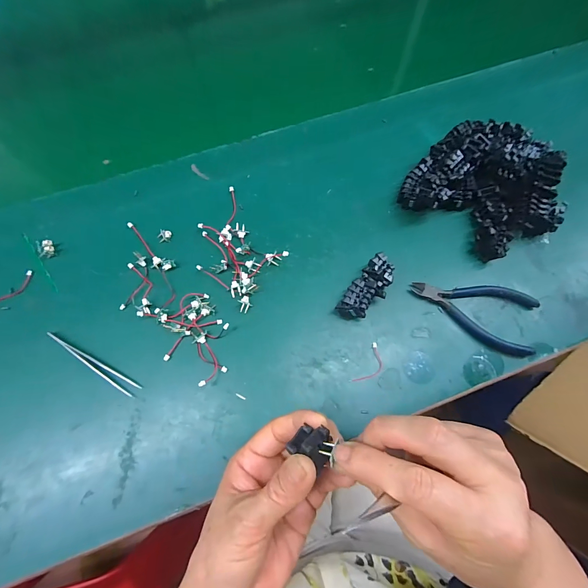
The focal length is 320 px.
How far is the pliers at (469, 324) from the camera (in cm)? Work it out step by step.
Opposite edges: (410, 283), (536, 308)
Real size across the line of sight ≈ 12.4 cm
Size in the image = sqrt((536 - 410)^2 + (308 - 283)^2) = 128 px
Distance = focal length * real size / size in the image = 320 * 12.4 / 128 = 31.0 cm
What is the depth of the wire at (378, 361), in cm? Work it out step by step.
Opposite edges: (375, 342), (352, 382)
Real size across the line of sight ≈ 4.2 cm
Size in the image = sqrt((375 - 352)^2 + (382 - 342)^2) = 46 px
Distance = focal length * real size / size in the image = 320 * 4.2 / 46 = 29.2 cm
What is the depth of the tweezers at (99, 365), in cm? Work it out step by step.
Opposite edges: (47, 332), (140, 389)
Real size across the line of sight ≈ 9.9 cm
Size in the image = sqrt((140 - 47)^2 + (389 - 332)^2) = 109 px
Distance = focal length * real size / size in the image = 320 * 9.9 / 109 = 29.1 cm
